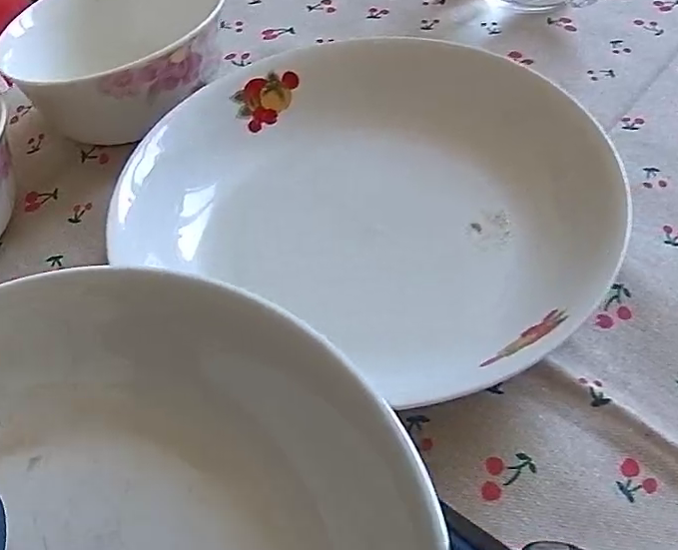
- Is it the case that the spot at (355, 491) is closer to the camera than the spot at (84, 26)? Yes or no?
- Yes
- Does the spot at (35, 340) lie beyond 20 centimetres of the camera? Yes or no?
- No
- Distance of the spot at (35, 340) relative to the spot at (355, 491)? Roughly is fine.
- About 8 centimetres
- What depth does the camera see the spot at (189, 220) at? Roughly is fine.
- About 28 centimetres
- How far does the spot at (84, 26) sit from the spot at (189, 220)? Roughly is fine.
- About 14 centimetres
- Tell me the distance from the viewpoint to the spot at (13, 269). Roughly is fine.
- About 29 centimetres
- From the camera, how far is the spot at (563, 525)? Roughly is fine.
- About 20 centimetres
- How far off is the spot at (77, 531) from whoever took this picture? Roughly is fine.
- About 15 centimetres
